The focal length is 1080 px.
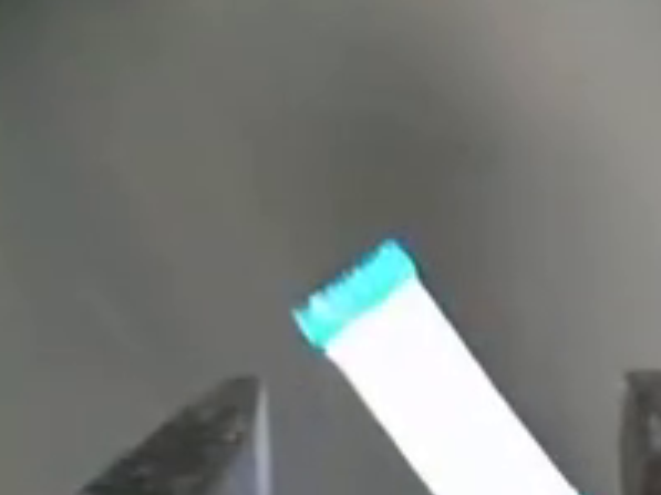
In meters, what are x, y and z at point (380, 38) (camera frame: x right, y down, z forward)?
(0.013, -0.053, 0.275)

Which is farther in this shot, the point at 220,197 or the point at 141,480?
the point at 220,197

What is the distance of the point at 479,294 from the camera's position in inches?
11.10

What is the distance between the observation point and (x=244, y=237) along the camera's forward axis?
0.285m

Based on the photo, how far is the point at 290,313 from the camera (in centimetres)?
28.7

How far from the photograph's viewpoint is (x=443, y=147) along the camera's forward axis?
10.93 inches

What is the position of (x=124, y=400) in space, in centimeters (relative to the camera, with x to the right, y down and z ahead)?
(-5.6, 4.2, 29.5)

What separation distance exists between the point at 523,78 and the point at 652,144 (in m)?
0.037

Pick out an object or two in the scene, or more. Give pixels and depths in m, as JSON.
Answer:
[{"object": "white-and-blue candy", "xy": [440, 460], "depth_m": 0.286}]

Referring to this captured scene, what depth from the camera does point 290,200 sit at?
0.928ft

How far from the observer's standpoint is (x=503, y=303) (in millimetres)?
282

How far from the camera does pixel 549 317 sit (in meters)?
0.281

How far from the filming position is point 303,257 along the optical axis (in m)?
0.285

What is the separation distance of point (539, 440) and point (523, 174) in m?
0.071

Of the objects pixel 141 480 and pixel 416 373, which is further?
pixel 416 373

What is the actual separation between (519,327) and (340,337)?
47 millimetres

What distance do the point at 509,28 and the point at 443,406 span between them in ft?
0.324
